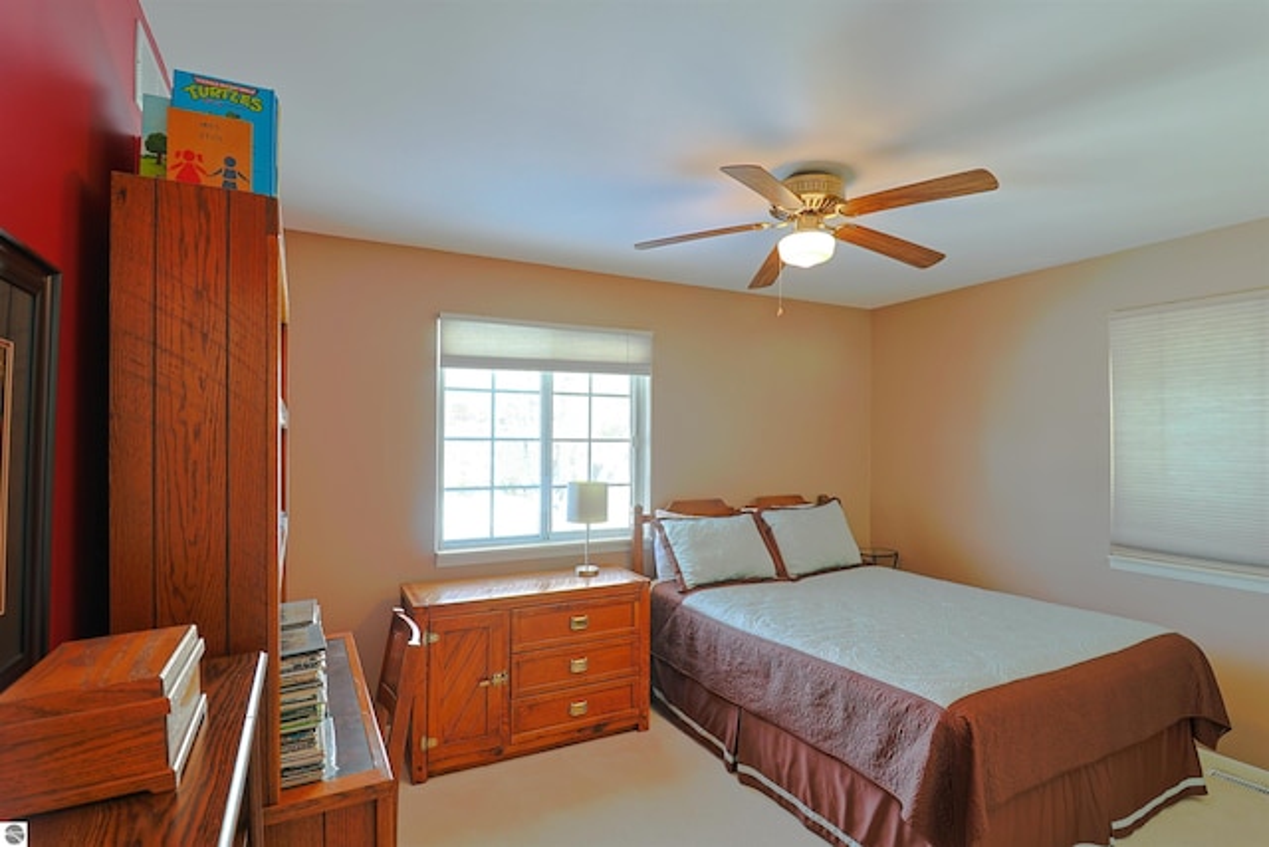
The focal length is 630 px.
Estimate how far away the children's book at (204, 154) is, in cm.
121.5
